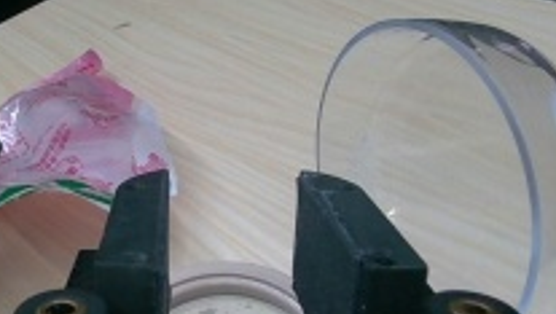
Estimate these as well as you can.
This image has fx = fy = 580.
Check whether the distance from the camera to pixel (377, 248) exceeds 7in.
No
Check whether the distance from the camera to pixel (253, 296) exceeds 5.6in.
Yes
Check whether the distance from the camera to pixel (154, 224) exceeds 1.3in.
Yes
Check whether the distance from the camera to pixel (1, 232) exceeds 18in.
No
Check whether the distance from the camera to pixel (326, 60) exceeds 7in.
Yes
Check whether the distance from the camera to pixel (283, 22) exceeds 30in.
No
